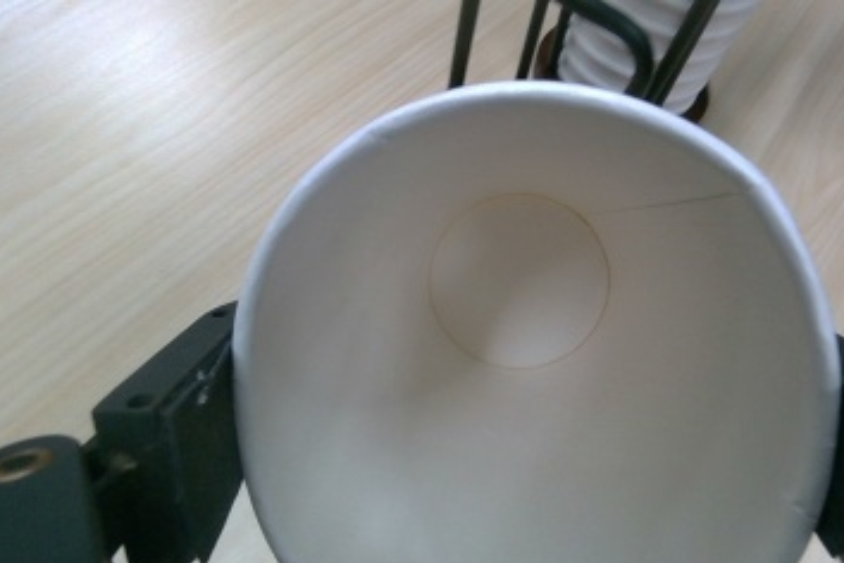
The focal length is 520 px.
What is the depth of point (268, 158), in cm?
27.0
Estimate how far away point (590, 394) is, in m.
0.122
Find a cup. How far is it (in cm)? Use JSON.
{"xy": [535, 359], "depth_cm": 15.2}
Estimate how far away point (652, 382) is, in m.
0.103
